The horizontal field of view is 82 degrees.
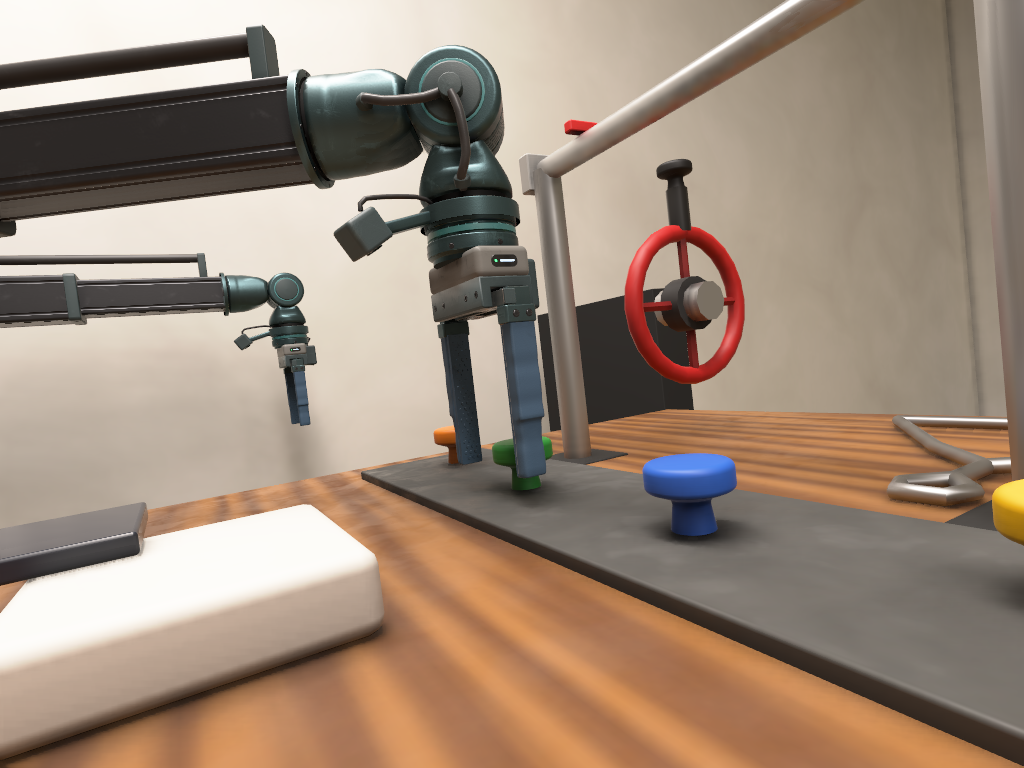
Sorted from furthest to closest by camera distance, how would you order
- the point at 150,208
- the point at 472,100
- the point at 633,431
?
the point at 150,208
the point at 633,431
the point at 472,100

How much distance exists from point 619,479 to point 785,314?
203.7 cm

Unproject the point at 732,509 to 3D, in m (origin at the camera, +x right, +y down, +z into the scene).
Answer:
(0.121, 0.069, 0.320)

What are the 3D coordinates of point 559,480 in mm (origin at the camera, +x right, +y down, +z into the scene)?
(36, 73, 445)

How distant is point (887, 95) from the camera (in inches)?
101.77

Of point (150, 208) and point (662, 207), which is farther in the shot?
point (662, 207)

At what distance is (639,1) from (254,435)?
1.749 metres

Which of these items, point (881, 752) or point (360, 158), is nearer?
point (881, 752)

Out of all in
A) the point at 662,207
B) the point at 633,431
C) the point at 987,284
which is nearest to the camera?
the point at 633,431

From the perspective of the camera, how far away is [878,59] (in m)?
2.555

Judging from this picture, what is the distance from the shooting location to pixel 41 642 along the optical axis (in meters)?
0.181

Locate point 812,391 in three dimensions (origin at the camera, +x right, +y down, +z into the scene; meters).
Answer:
(1.166, 0.029, 2.268)

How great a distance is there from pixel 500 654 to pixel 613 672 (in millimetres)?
42

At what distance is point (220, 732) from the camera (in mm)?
179

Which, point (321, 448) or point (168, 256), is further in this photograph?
point (321, 448)

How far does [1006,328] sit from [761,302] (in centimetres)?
200.9

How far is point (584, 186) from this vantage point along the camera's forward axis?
1739 millimetres

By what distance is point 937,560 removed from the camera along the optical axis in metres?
0.225

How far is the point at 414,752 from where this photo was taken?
6.27 inches

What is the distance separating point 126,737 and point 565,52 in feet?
6.223

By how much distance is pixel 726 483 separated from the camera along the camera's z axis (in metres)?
0.270

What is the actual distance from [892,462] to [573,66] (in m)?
1.649

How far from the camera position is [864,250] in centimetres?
246.8
